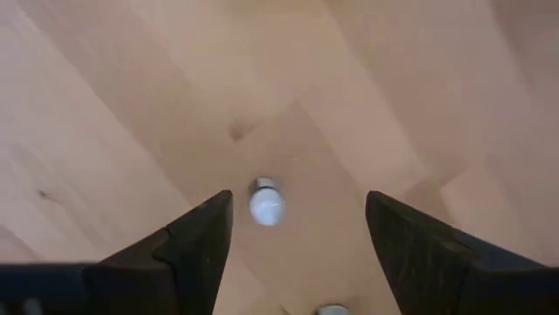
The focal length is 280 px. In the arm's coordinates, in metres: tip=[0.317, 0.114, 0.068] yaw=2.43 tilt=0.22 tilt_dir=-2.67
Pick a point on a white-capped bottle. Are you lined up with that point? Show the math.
White-capped bottle: at (267, 203)
Where the gripper would land: (287, 169)
Gap right in the picture: about -0.014 m
Gap up in the picture: about -0.010 m
Picture right, in the arm's axes = (cos(yaw), sin(yaw)) = (cos(2.43), sin(2.43)) = (-0.757, 0.653)
Picture up, in the arm's axes = (-sin(yaw), cos(yaw)) = (-0.653, -0.757)
Move = gap right * picture right + gap up * picture up = -0.014 * (-0.757, 0.653) + (-0.010) * (-0.653, -0.757) = (0.017, -0.002) m
Goal = tip + move = (0.317, 0.114) + (0.017, -0.002) = (0.334, 0.112) m
Length of the move = sqrt(0.017^2 + (-0.002)^2) = 0.017 m
Lined up (within 0.02 m)? 0.017 < 0.02, so yes
